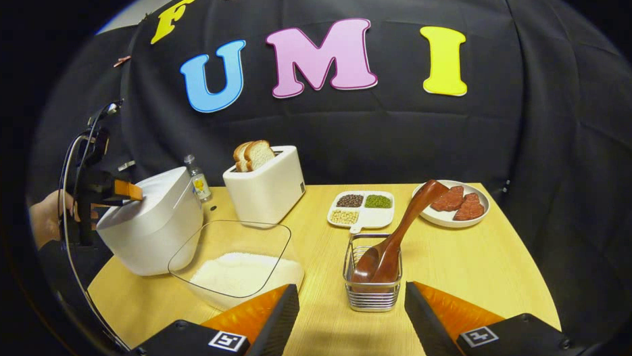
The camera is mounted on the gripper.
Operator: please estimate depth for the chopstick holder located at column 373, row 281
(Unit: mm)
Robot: 243 millimetres.
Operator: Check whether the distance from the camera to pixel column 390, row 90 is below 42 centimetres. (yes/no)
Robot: No
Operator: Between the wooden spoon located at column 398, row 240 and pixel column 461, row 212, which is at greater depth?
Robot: Pixel column 461, row 212, it's more distant.
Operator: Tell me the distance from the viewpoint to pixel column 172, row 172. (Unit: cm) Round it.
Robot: The depth is 52 centimetres.
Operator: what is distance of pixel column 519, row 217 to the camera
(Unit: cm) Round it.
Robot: It's 59 centimetres away.
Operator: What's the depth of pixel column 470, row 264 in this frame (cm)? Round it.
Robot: Estimated at 29 centimetres.
